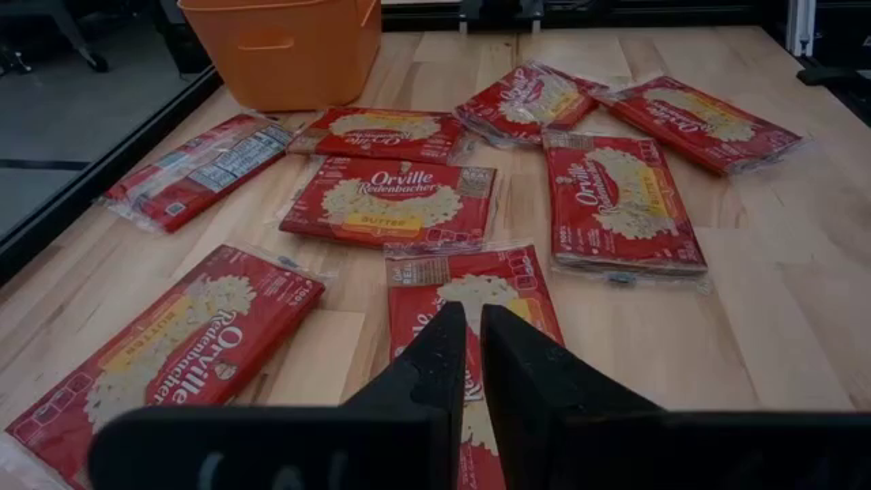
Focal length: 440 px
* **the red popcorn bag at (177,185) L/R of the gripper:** left
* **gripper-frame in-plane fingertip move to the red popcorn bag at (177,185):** left by 0.248 meters; down by 0.026 meters
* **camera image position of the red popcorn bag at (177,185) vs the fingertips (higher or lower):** higher
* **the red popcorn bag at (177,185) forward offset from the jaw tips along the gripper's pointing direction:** 0.296 meters
